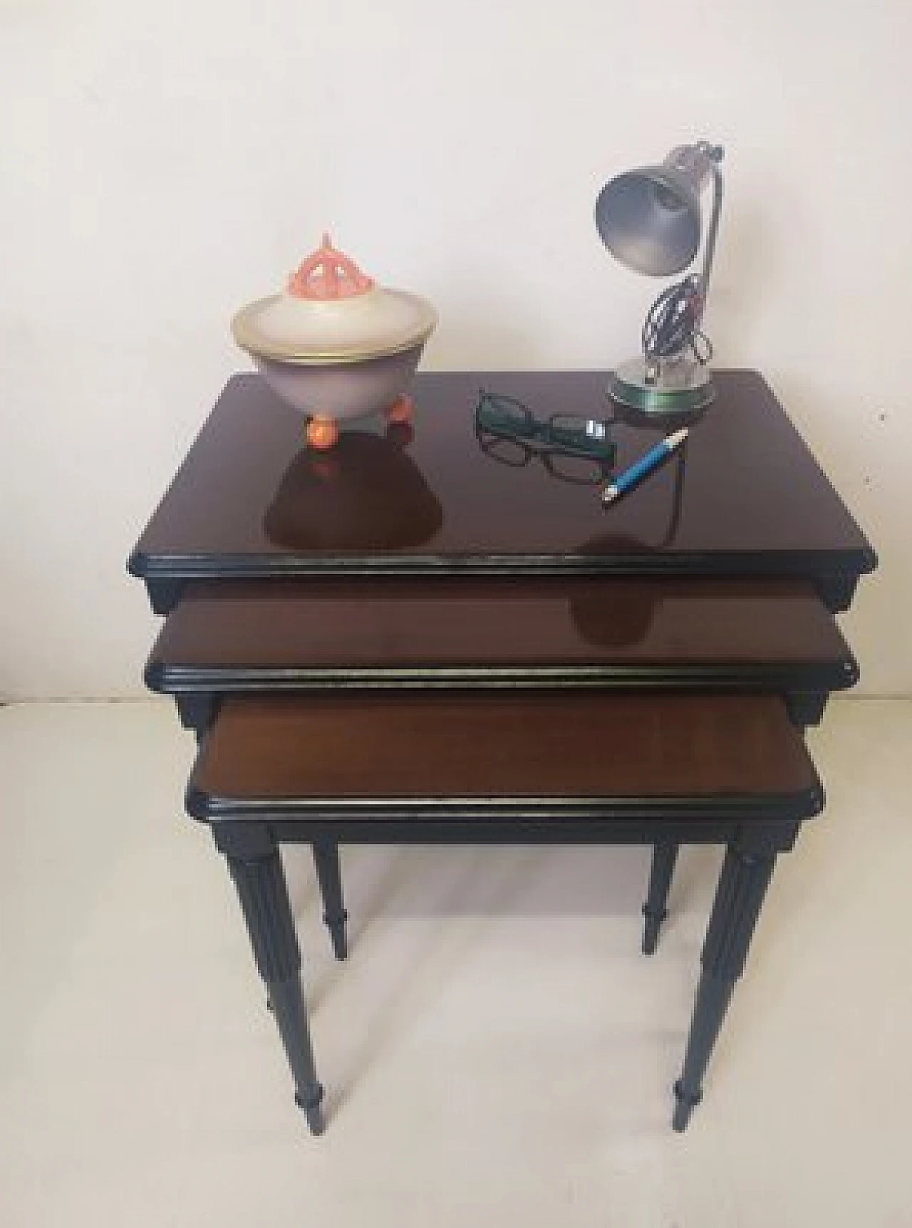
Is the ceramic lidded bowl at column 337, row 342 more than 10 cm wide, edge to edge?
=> yes
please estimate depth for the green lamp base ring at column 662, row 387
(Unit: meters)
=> around 1.315 m
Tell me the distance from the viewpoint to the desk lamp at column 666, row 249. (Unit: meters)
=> around 1.239 m
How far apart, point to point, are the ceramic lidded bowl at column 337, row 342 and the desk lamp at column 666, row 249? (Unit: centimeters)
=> around 32.2 cm
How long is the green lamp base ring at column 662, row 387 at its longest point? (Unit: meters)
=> around 0.105 m
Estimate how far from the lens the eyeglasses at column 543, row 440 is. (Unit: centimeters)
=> around 126.8 cm
